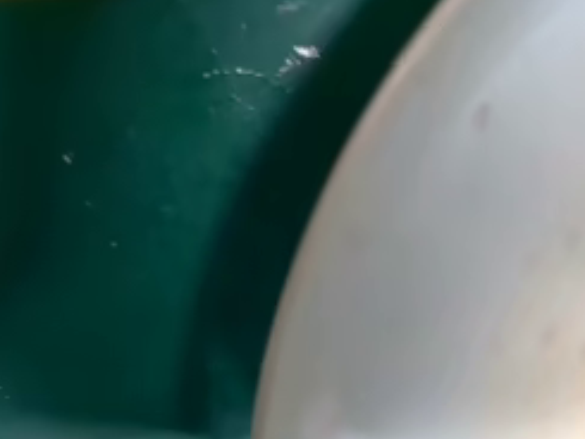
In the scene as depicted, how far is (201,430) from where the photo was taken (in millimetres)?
110

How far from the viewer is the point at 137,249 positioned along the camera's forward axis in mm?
103

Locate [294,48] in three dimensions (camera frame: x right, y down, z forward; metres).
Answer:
(0.000, -0.022, 0.102)

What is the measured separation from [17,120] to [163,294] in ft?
0.10

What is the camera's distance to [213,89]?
10.1 cm

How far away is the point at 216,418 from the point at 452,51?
60mm

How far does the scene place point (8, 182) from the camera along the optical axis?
3.89 inches

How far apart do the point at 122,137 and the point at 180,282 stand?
21mm

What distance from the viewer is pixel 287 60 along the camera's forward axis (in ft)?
0.33

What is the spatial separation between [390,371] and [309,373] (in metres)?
0.01

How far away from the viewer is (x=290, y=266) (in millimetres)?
107

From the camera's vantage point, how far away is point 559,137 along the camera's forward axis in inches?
4.20

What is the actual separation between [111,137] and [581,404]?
78mm

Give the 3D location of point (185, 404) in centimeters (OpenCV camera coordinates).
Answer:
(-1.5, 2.6, 10.9)

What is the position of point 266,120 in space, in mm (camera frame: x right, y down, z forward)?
(-3, -13, 103)

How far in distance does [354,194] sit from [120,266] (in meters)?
0.03

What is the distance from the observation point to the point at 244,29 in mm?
100

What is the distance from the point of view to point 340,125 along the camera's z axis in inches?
4.11
